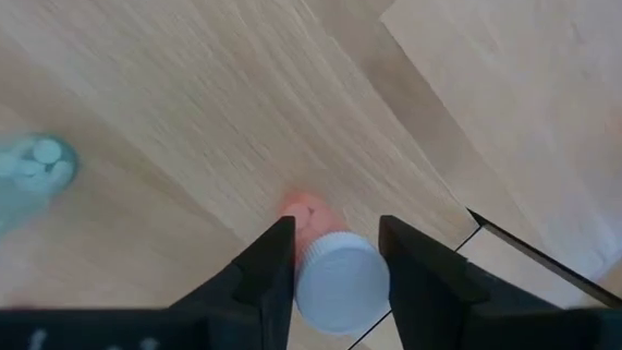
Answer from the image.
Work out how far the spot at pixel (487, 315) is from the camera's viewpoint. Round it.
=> Maybe 0.06 metres.
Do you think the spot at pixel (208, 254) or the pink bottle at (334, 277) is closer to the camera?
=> The pink bottle at (334, 277) is closer.
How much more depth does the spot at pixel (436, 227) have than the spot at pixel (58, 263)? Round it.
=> That's about 0.04 metres.
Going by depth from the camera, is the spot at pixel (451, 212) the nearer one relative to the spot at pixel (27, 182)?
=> no
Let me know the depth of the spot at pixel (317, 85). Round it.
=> Its depth is about 0.14 metres.
